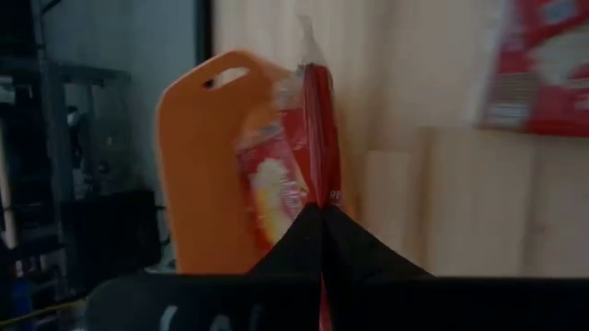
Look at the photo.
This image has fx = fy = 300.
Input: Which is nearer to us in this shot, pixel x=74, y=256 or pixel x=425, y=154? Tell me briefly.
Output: It's pixel x=425, y=154.
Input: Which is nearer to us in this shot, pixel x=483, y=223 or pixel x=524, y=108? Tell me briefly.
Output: It's pixel x=524, y=108.
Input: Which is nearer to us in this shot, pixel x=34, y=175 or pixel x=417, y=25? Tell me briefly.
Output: It's pixel x=417, y=25.
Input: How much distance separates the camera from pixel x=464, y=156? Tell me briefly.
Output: The depth is 9.6 inches.
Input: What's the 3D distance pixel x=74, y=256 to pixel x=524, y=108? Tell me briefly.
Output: 91.8 inches or so.
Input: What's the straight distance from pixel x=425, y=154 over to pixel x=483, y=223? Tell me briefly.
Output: It's about 2.9 inches.
